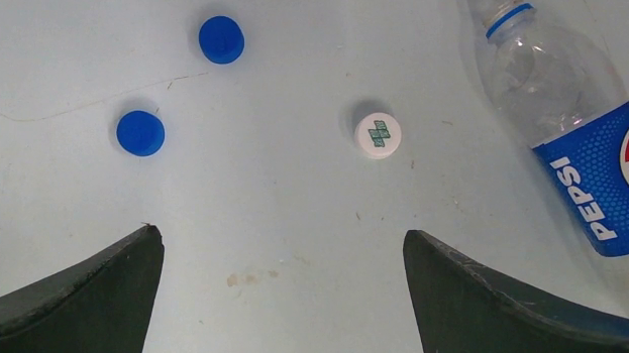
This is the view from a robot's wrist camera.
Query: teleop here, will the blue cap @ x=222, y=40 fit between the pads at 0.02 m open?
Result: No.
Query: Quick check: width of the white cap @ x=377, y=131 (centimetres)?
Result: Maybe 2.9 cm.
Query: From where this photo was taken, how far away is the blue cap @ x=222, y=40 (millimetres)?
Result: Depth: 295 mm.
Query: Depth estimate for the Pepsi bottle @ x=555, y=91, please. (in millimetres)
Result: It's 292 mm away.
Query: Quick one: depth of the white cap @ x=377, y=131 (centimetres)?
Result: Around 28.5 cm.
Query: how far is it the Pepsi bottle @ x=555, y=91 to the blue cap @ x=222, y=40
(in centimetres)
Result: 22.9 cm or so.
